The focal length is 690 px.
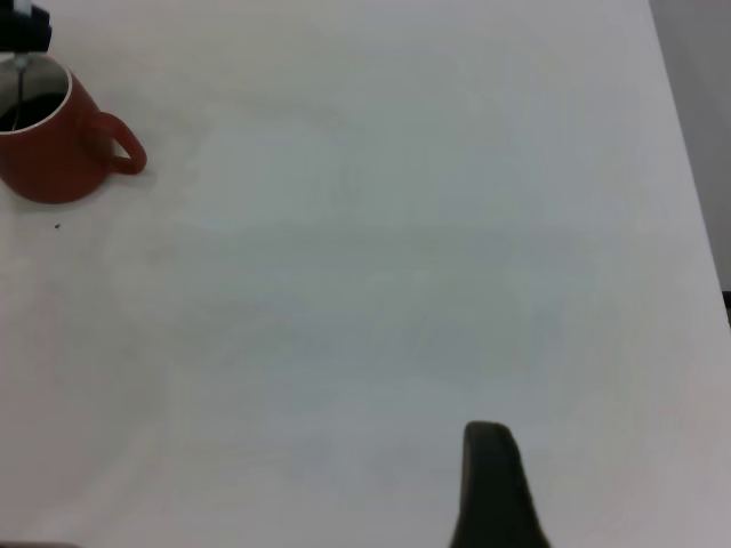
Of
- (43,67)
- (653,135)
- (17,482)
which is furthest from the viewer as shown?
(653,135)

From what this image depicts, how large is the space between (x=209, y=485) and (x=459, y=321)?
21.4cm

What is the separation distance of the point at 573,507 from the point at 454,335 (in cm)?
14.2

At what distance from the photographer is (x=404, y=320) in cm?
52.6

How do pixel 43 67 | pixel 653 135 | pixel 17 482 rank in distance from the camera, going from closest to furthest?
pixel 17 482 → pixel 43 67 → pixel 653 135

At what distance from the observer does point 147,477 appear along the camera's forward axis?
467 millimetres

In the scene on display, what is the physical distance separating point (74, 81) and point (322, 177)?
0.670 feet

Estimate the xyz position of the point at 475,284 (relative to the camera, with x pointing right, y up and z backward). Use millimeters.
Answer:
(91, -4, -542)

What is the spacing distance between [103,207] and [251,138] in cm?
13.8

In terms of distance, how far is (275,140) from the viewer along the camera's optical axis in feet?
2.014

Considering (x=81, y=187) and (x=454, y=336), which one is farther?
(x=81, y=187)

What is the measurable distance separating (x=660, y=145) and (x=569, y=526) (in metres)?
0.345

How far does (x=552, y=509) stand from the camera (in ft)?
1.498

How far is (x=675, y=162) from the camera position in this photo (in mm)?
602

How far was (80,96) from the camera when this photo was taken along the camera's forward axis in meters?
0.532

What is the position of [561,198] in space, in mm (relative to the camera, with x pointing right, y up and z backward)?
(169, 69, -584)

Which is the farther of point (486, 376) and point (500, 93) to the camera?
point (500, 93)

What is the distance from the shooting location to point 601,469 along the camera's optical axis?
0.470 m

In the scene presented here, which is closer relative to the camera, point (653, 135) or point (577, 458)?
point (577, 458)

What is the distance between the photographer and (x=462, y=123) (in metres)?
0.625

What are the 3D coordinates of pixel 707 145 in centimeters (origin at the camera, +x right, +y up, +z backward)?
(39.7, 15.4, -80.0)

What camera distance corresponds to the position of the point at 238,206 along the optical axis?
57.9 cm

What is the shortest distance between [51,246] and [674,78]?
64.3 centimetres
